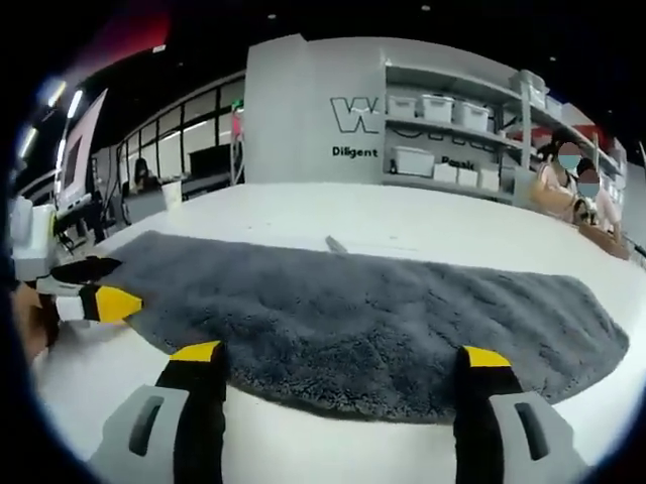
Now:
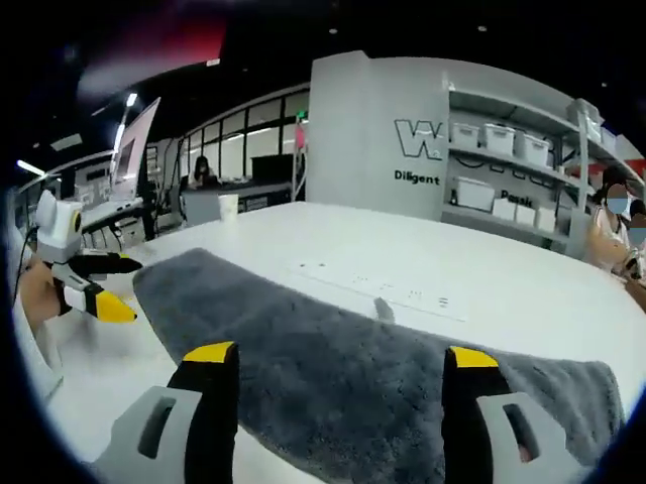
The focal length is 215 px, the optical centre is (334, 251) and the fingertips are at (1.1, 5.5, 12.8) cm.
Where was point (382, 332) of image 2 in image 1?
[337, 259]
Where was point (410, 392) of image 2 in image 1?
[379, 301]
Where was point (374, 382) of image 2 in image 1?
[339, 298]
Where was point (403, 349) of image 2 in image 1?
[362, 269]
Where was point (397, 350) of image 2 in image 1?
[356, 270]
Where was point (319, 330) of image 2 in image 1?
[274, 267]
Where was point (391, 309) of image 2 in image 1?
[342, 244]
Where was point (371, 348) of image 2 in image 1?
[329, 273]
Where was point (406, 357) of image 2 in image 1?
[366, 274]
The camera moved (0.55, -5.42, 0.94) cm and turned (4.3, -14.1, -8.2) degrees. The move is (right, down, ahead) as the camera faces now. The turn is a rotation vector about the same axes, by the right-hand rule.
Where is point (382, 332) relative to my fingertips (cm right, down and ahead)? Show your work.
Same point in image 1: (337, 259)
Lens distortion: too large to triangulate
Depth by eye ≈ 21.1 cm
Right of the camera ≈ 5.0 cm
Down from the camera ≈ 8.5 cm
From the fingertips = (right, down, depth) - fingertips = (5.0, 8.5, 21.1) - (1.1, 5.5, 12.8) = (3.9, 3.0, 8.3) cm
Would the fingertips close on that exact spot? no
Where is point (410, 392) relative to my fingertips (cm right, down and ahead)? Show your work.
Same point in image 1: (379, 301)
Lens distortion: too large to triangulate
Depth by eye ≈ 13.6 cm
Right of the camera ≈ 6.0 cm
Down from the camera ≈ 11.3 cm
From the fingertips = (right, down, depth) - fingertips = (6.0, 11.3, 13.6) - (1.1, 5.5, 12.8) = (4.9, 5.8, 0.8) cm
Would the fingertips close on that exact spot? no
